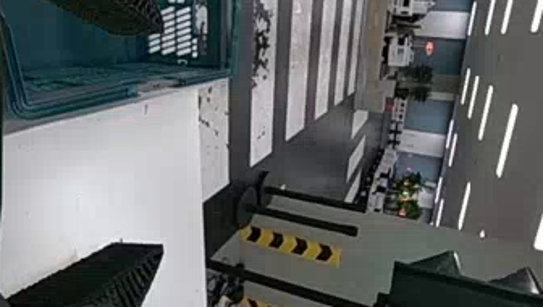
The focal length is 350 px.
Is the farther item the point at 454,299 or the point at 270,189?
the point at 270,189

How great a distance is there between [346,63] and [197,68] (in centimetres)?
519.7

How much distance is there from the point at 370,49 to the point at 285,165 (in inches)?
165.93

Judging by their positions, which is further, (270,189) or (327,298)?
(270,189)

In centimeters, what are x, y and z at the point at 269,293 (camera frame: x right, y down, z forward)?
(-1.4, 112.0, 285.8)

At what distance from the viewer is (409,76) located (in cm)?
1368.8

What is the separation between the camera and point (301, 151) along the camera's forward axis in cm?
394.8

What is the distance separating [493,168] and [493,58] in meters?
3.042

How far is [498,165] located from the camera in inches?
230.35

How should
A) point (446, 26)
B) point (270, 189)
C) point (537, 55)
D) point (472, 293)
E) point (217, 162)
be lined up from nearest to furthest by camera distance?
point (472, 293), point (217, 162), point (270, 189), point (537, 55), point (446, 26)

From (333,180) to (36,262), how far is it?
18.642 ft

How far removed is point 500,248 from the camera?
8.689 feet

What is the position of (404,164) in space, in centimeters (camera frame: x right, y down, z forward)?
(567.6, 44.7, 1457.3)

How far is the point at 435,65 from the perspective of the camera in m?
13.308

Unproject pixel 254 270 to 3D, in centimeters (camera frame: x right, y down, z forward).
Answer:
(-13.1, 93.9, 286.5)

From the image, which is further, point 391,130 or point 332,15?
point 391,130

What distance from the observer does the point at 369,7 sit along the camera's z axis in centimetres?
613.0

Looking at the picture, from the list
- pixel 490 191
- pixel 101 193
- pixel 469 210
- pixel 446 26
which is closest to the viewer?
pixel 101 193

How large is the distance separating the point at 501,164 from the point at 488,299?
5.036 meters

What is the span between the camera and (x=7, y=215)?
40.8cm

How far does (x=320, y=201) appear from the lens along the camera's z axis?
2894 mm

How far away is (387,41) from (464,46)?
21.054 feet

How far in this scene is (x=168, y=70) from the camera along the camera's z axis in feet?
1.494
